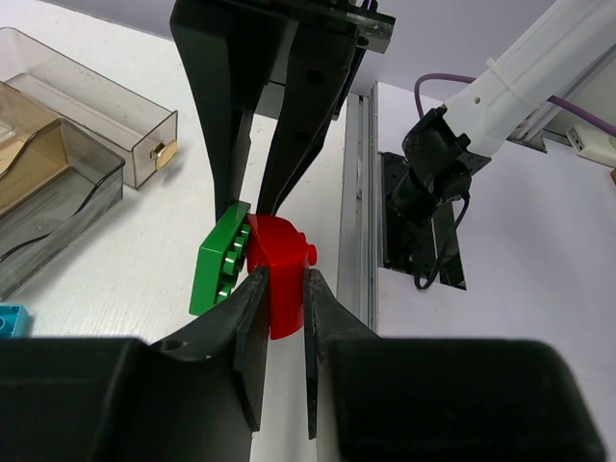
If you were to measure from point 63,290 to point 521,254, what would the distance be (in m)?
0.582

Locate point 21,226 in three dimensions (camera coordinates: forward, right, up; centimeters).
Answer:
(37.0, -27.7, 0.8)

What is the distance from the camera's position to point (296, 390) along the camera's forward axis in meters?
0.361

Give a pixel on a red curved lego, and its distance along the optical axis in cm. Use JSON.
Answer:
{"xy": [277, 252], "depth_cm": 14.5}

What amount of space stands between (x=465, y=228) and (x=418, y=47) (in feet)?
1.045

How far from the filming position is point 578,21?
0.309m

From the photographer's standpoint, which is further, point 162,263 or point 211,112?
point 162,263

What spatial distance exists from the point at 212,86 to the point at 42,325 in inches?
11.79

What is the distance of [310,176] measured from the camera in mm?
519

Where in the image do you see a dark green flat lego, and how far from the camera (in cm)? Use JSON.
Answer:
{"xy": [219, 260], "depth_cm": 14.6}

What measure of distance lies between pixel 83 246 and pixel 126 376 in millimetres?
400

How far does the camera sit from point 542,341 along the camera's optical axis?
47.4 cm

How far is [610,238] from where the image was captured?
0.631 m

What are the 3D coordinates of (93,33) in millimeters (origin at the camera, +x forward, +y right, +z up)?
(558, -309, 301)

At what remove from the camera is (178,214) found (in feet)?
1.409

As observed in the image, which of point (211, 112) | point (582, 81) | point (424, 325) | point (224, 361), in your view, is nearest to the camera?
point (224, 361)

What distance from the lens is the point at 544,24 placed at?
0.329 m

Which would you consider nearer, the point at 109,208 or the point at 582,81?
the point at 109,208

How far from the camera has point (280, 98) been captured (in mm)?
193
